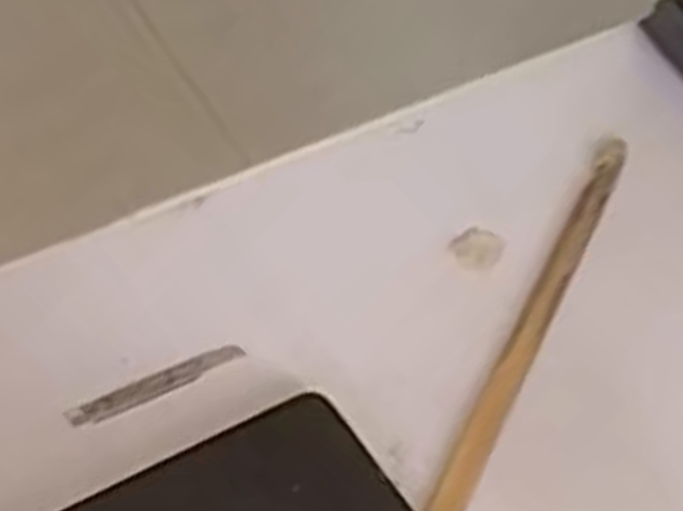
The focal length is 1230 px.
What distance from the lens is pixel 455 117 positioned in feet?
2.039

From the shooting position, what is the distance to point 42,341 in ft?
1.731

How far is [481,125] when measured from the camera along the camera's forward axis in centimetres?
61.9

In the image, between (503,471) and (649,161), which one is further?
(649,161)

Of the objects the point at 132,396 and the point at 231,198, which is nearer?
the point at 132,396

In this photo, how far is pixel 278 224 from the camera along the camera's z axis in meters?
0.575

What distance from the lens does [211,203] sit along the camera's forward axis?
580 mm

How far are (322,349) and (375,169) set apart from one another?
104 mm

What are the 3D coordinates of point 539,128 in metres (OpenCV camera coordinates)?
(0.096, -0.061, 0.620)

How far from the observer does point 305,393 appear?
512mm

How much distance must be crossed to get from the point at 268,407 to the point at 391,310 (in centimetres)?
8.2

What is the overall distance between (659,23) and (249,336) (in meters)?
0.281

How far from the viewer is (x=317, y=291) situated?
55.6 cm

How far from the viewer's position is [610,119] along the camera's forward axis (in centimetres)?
62.8

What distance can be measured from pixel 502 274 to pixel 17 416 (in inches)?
8.94

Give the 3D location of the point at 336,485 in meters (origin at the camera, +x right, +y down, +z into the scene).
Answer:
(-0.002, 0.092, 0.488)

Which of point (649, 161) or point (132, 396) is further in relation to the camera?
point (649, 161)

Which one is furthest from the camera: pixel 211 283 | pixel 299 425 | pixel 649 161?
pixel 649 161

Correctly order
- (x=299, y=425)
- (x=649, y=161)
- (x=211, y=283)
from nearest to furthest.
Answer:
1. (x=299, y=425)
2. (x=211, y=283)
3. (x=649, y=161)

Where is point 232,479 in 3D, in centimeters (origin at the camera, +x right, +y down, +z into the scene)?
(-4.3, 8.9, 48.1)

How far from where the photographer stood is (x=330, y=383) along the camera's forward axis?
52.4cm

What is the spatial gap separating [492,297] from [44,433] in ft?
0.685

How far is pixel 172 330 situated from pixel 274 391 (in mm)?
55
